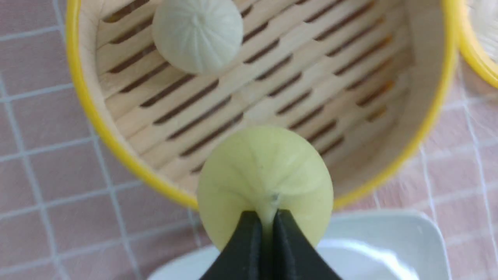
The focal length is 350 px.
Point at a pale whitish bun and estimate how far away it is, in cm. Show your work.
Location: (197, 35)
Edges: (153, 37), (242, 37)
Size in pixels = 242 − 153 = 89 px
Physical size ≈ 5.3 cm
Distance = focal length × physical size / size in pixels = 350 × 5.3 / 89 = 20.8 cm
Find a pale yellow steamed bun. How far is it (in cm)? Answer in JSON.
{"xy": [264, 171], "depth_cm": 12.3}
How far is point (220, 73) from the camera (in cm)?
22.4
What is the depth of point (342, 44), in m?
0.238
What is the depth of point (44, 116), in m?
0.238
